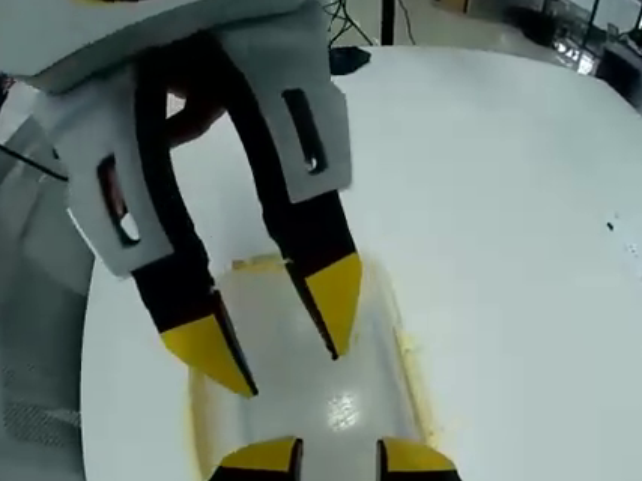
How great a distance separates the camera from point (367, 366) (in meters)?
0.208

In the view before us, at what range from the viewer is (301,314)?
0.234 metres

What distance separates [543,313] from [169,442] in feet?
1.048

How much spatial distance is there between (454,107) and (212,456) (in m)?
0.481

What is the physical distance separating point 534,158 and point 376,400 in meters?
0.344

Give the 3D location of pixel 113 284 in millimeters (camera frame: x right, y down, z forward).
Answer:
(-208, 37, 267)

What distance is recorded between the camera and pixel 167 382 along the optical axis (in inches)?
8.23

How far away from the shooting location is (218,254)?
274 millimetres

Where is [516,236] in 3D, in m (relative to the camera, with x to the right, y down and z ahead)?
(0.184, -0.009, 0.260)

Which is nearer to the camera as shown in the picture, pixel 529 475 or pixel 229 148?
pixel 529 475

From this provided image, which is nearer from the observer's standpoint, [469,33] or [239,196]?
[239,196]

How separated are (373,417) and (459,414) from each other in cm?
6.1

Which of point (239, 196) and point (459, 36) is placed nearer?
point (239, 196)

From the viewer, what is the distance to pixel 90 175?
73 millimetres

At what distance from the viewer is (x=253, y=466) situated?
0.067 meters

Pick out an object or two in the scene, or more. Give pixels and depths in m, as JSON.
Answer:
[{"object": "container", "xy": [301, 352], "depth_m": 0.217}]

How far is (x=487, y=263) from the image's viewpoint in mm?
246

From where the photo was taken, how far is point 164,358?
0.221 meters
